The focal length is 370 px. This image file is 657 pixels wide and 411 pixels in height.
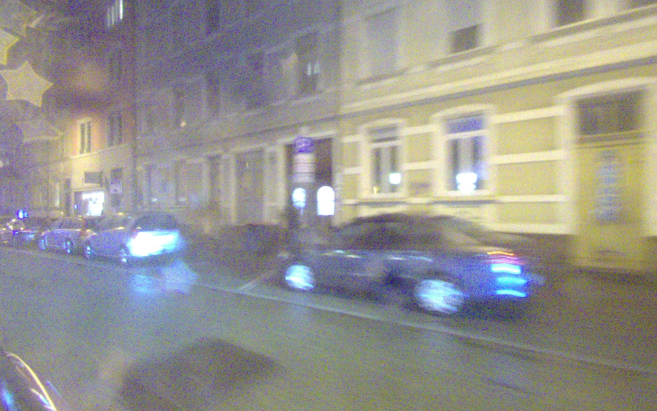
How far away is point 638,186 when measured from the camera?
7518mm

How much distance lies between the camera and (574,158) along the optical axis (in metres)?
8.01

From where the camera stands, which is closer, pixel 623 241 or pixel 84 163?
pixel 623 241

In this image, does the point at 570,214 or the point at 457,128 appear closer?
the point at 570,214

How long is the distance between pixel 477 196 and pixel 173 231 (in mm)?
8895

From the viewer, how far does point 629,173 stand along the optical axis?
758 cm

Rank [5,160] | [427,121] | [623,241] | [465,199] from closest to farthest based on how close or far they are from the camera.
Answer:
1. [623,241]
2. [465,199]
3. [427,121]
4. [5,160]

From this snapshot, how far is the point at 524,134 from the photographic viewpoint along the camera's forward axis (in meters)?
8.52

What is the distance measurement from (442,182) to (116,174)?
1715 centimetres

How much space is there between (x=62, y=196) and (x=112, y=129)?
27.6 ft

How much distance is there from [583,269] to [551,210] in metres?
1.37

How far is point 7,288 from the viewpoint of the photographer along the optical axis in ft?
25.8

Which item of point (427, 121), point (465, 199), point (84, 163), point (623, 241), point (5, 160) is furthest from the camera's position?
point (5, 160)

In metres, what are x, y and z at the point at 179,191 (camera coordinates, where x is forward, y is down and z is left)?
(17.51, -0.64, 7.10)

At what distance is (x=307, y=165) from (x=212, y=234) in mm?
6770

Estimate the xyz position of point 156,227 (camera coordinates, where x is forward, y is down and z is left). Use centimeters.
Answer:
(1115, 64, 521)

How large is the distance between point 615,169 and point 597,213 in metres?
0.97

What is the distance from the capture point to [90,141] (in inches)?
946

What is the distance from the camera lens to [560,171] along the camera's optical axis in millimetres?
8063

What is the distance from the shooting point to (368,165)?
11236mm

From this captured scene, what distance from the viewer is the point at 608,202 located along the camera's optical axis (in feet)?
25.6

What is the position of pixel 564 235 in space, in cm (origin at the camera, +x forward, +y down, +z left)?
(799, 63, -516)

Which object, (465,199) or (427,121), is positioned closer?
(465,199)
